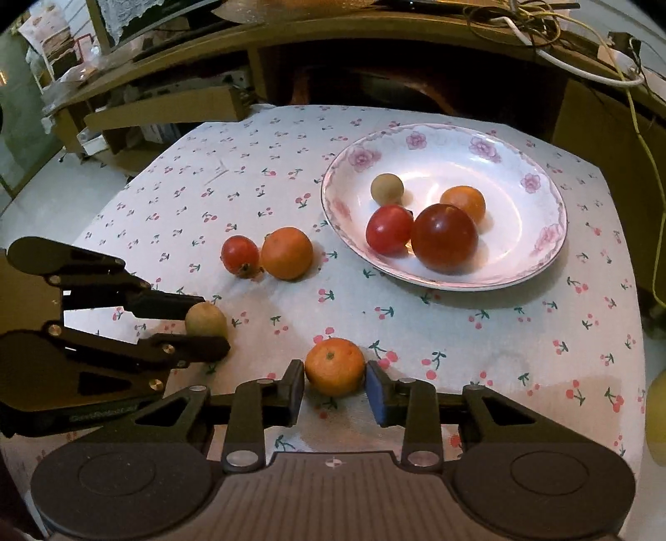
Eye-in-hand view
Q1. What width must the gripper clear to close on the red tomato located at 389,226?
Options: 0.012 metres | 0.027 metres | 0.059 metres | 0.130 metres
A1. 0.027 metres

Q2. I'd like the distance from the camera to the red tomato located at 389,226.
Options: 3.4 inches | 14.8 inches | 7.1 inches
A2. 7.1 inches

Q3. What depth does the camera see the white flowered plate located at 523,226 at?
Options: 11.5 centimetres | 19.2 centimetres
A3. 19.2 centimetres

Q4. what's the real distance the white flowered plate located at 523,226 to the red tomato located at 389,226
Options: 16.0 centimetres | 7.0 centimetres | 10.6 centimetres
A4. 10.6 centimetres

